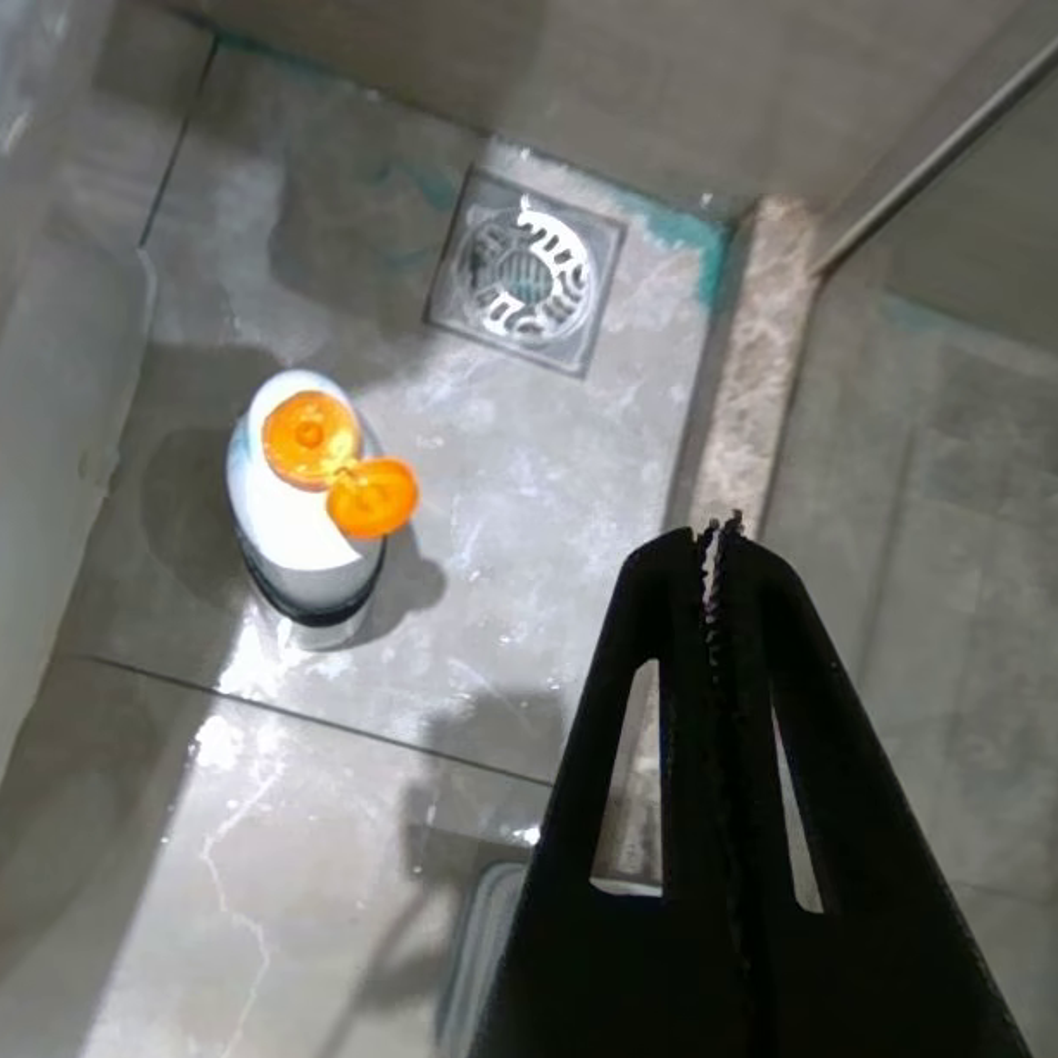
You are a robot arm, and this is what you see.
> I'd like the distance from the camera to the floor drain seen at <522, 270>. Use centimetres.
68.5 centimetres
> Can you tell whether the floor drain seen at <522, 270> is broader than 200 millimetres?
No
